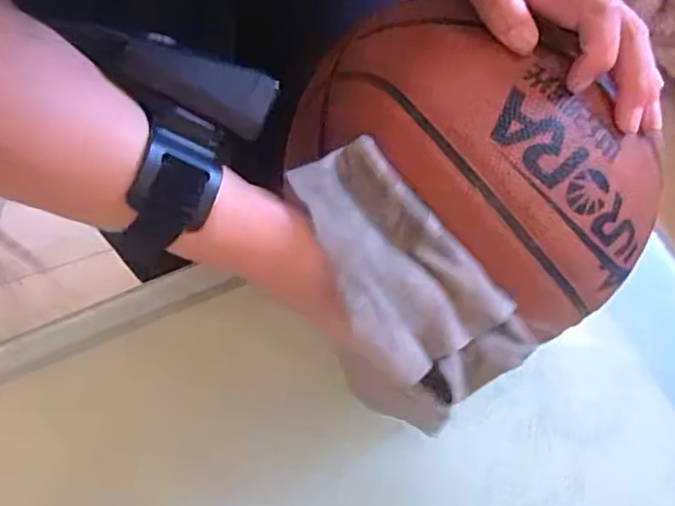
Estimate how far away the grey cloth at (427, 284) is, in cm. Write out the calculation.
Edge pixels: (287, 171), (472, 392)
Physical span ≈ 14.0 cm
Apparent span = √((472 - 287)² + (392 - 171)²) = 288 px
Focal length ≈ 620 px
Depth = focal length · physical span / apparent span = 620 · 14.0 / 288 = 30.1 cm
